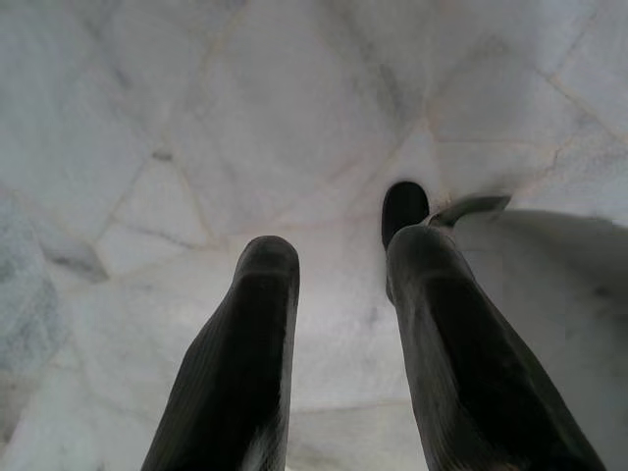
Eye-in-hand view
Prompt: how far apart the spot at (61, 153) and the pale marble-tiled floor near (196, 117)
Response: 0.235 m

Prompt: Tell me the distance from the camera to the pale marble-tiled floor near (196, 117).
Response: 0.610 m

Prompt: What's the camera depth reading for the spot at (61, 153)?
Response: 0.639 m

Prompt: I want to know how far the spot at (111, 251) is from the camera.
Response: 0.661 m

Prompt: What's the camera depth reading for the spot at (55, 93)?
Response: 0.623 m

Prompt: So how far away from us is the spot at (339, 102) in this picture?
Response: 0.588 m

Prompt: What's nearer the camera in this picture, the spot at (596, 22) or the spot at (53, 147)?
Response: the spot at (596, 22)

